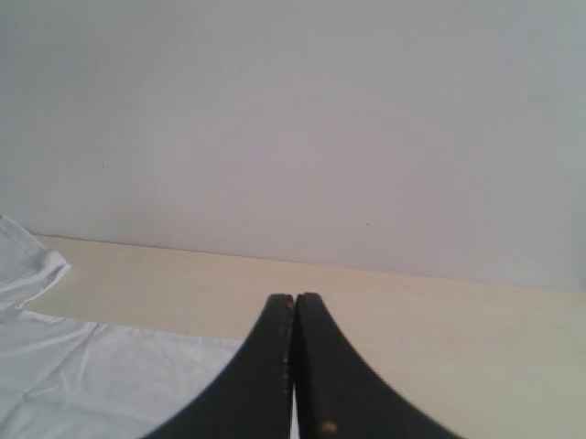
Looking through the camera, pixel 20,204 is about 65.6 cm away.
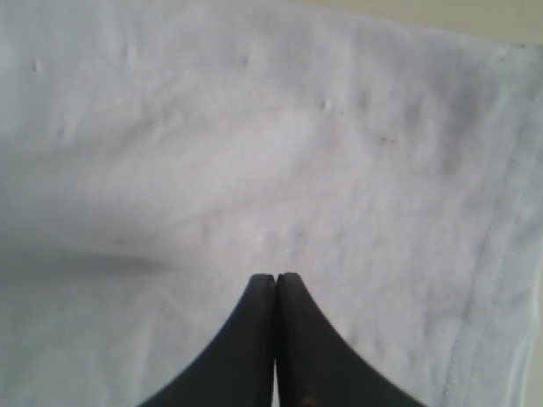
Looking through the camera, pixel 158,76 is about 16.5 cm away.
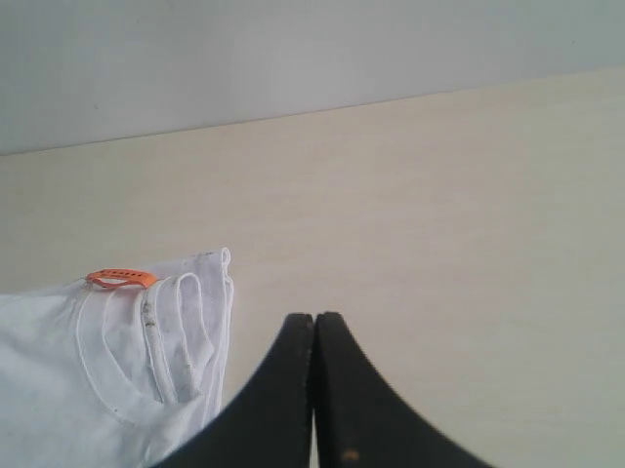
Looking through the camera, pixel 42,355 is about 33.6 cm away.
